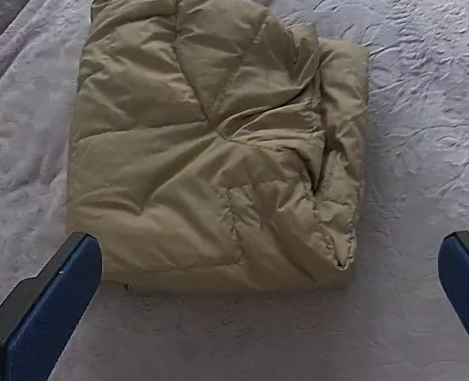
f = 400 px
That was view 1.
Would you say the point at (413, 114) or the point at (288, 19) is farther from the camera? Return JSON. {"answer": "point at (288, 19)"}
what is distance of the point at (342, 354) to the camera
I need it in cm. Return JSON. {"answer_cm": 31.3}
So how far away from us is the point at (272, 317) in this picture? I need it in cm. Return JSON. {"answer_cm": 34.0}
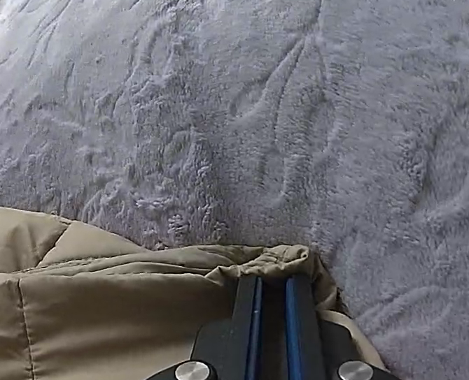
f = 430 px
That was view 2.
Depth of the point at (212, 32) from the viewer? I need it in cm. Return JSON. {"answer_cm": 14.5}
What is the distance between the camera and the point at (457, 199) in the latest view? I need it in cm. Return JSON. {"answer_cm": 9.5}
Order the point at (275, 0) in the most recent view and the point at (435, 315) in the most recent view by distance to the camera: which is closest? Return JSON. {"answer": "point at (435, 315) in the most recent view"}
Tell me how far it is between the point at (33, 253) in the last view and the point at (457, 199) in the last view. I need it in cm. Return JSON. {"answer_cm": 13.3}
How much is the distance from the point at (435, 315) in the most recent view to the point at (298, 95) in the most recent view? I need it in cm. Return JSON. {"answer_cm": 7.2}
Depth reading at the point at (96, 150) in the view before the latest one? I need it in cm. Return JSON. {"answer_cm": 32.4}
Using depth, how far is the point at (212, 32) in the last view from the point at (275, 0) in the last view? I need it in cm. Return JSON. {"answer_cm": 2.5}
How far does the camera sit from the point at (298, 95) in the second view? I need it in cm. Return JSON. {"answer_cm": 12.3}
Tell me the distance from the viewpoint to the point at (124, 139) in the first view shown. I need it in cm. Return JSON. {"answer_cm": 31.9}
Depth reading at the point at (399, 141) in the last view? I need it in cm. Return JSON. {"answer_cm": 10.6}
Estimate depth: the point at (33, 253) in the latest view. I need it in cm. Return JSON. {"answer_cm": 13.8}
